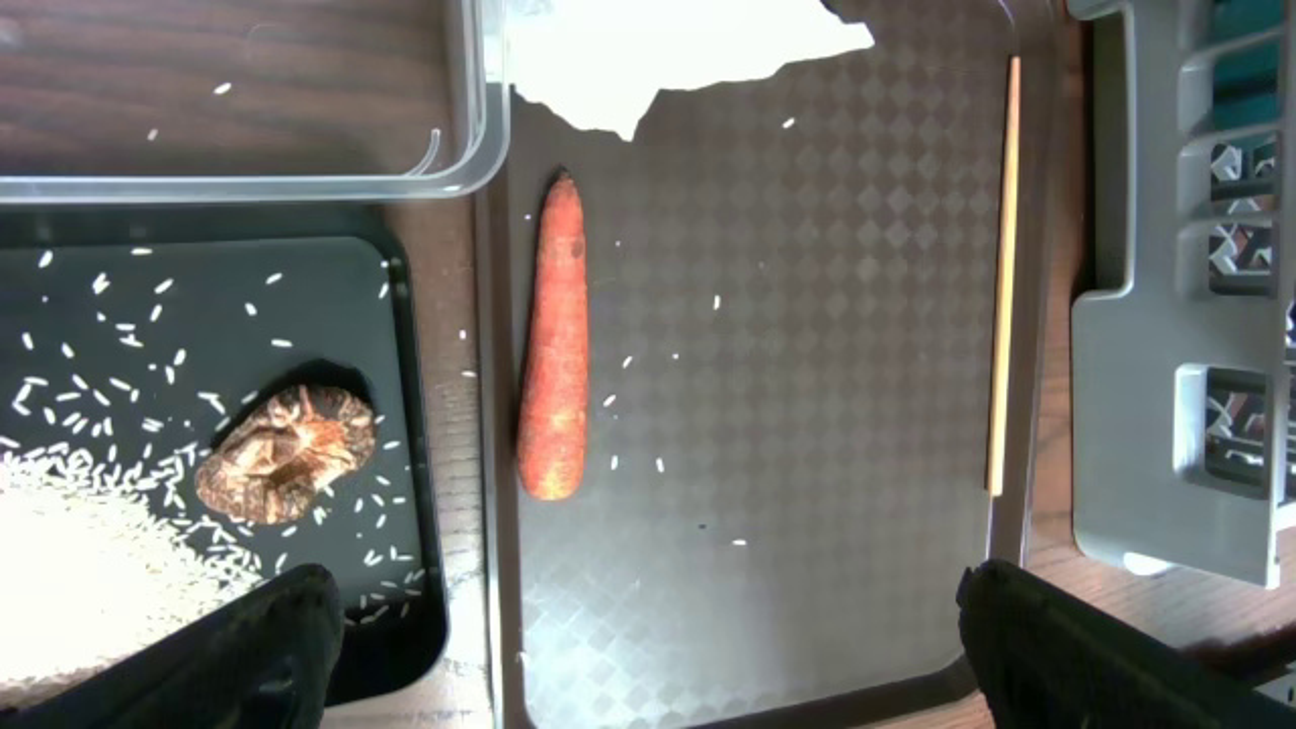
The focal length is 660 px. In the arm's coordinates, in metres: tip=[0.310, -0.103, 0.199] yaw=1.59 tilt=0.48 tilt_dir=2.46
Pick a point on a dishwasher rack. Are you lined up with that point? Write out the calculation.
Dishwasher rack: pixel (1155, 347)
Going straight down, the gripper lands at: (506, 398)
Offset right in the image ≈ 0.333 m
Offset up in the image ≈ 0.023 m
Image right, in the arm's axes = (cos(yaw), sin(yaw)) = (cos(1.59), sin(1.59)) = (-0.019, 1.000)
Image up, in the arm's axes = (-sin(yaw), cos(yaw)) = (-1.000, -0.019)
Move = offset right * image right + offset up * image up = 0.333 * (-0.019, 1.000) + 0.023 * (-1.000, -0.019) = (-0.029, 0.333) m
Target = tip + move = (0.310, -0.103) + (-0.029, 0.333) = (0.281, 0.230) m
Distance to move = sqrt((-0.029)^2 + 0.333^2) = 0.334 m
Lined up (within 0.02 m)? 0.334 >= 0.02, so no
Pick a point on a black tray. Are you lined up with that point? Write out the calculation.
Black tray: pixel (397, 322)
Going straight down, the gripper lands at: (506, 398)
Offset right in the image ≈ -0.043 m
Offset up in the image ≈ 0.034 m
Image right, in the arm's axes = (cos(yaw), sin(yaw)) = (cos(1.59), sin(1.59)) = (-0.019, 1.000)
Image up, in the arm's axes = (-sin(yaw), cos(yaw)) = (-1.000, -0.019)
Move = offset right * image right + offset up * image up = -0.043 * (-0.019, 1.000) + 0.034 * (-1.000, -0.019) = (-0.033, -0.044) m
Target = tip + move = (0.310, -0.103) + (-0.033, -0.044) = (0.277, -0.147) m
Distance to move = sqrt((-0.033)^2 + (-0.044)^2) = 0.055 m
Lined up (within 0.02 m)? 0.055 >= 0.02, so no
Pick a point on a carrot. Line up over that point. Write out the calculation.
Carrot: pixel (555, 347)
Going straight down, the gripper lands at: (506, 398)
Offset right in the image ≈ 0.018 m
Offset up in the image ≈ 0.024 m
Image right, in the arm's axes = (cos(yaw), sin(yaw)) = (cos(1.59), sin(1.59)) = (-0.019, 1.000)
Image up, in the arm's axes = (-sin(yaw), cos(yaw)) = (-1.000, -0.019)
Move = offset right * image right + offset up * image up = 0.018 * (-0.019, 1.000) + 0.024 * (-1.000, -0.019) = (-0.024, 0.018) m
Target = tip + move = (0.310, -0.103) + (-0.024, 0.018) = (0.286, -0.085) m
Distance to move = sqrt((-0.024)^2 + 0.018^2) = 0.030 m
Already lined up (within 0.02 m)? 0.030 >= 0.02, so no
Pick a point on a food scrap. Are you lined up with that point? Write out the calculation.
Food scrap: pixel (284, 450)
Going straight down, the gripper lands at: (506, 398)
Offset right in the image ≈ -0.085 m
Offset up in the image ≈ -0.015 m
Image right, in the arm's axes = (cos(yaw), sin(yaw)) = (cos(1.59), sin(1.59)) = (-0.019, 1.000)
Image up, in the arm's axes = (-sin(yaw), cos(yaw)) = (-1.000, -0.019)
Move = offset right * image right + offset up * image up = -0.085 * (-0.019, 1.000) + (-0.015) * (-1.000, -0.019) = (0.017, -0.085) m
Target = tip + move = (0.310, -0.103) + (0.017, -0.085) = (0.327, -0.188) m
Distance to move = sqrt(0.017^2 + (-0.085)^2) = 0.087 m
Lined up (within 0.02 m)? 0.087 >= 0.02, so no
